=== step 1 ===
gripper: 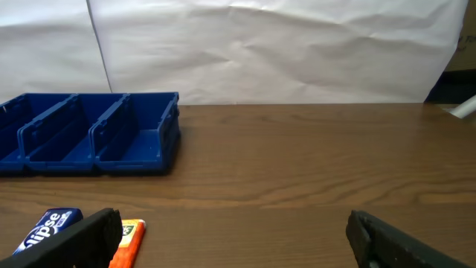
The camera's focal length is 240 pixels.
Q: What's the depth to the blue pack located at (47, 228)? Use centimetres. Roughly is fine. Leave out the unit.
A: 26
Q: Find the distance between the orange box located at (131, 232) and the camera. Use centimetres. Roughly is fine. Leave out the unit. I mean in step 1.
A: 27
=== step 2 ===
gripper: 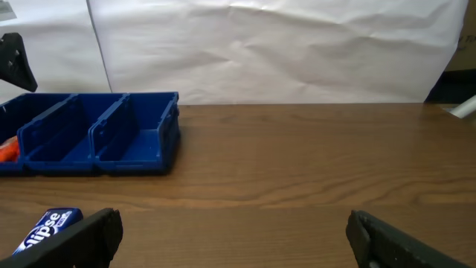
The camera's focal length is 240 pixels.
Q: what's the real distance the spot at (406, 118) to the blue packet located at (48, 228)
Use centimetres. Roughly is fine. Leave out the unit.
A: 67
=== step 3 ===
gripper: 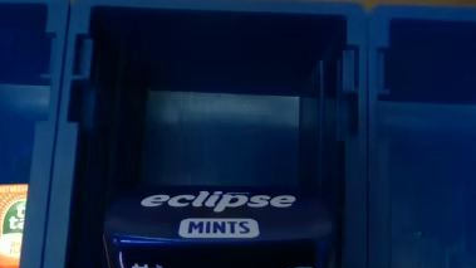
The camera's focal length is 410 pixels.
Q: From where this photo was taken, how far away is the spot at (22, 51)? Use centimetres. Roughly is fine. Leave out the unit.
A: 18
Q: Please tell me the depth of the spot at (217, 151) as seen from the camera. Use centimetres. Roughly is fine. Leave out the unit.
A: 21
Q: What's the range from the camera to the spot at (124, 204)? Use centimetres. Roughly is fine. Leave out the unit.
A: 7
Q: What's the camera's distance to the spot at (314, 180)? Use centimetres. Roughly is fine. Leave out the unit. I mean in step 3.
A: 17
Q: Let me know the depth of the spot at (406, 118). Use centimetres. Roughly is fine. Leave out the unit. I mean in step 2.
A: 55
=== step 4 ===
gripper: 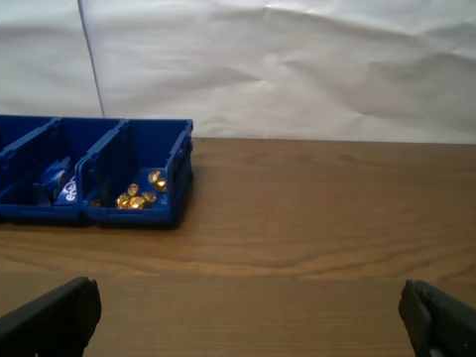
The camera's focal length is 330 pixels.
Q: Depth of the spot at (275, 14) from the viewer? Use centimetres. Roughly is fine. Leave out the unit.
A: 50
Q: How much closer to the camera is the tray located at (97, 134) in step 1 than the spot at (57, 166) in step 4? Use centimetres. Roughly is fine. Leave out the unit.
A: 9
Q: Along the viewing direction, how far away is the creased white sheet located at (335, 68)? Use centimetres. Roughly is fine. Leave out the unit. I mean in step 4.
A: 53
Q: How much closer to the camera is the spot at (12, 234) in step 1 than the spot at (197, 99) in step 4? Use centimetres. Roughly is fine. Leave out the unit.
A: 29
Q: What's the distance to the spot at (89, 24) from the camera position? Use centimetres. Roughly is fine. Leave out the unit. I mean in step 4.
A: 53
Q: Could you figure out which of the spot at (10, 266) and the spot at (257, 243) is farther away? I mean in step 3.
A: spot at (10, 266)
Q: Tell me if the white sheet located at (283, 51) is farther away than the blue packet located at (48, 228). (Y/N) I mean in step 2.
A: Y
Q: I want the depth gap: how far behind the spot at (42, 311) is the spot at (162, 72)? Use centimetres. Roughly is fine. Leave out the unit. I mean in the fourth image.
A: 48
